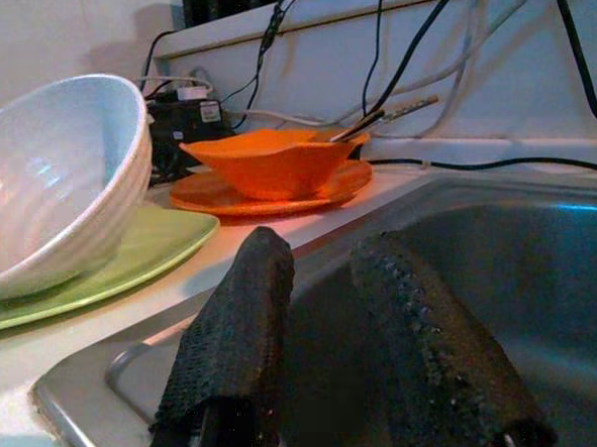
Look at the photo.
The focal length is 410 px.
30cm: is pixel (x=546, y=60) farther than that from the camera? yes
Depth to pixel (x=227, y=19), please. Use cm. 65.8cm
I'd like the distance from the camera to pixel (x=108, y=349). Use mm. 188mm
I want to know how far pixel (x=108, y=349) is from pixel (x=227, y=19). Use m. 0.614m
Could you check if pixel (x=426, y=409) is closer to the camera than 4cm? no
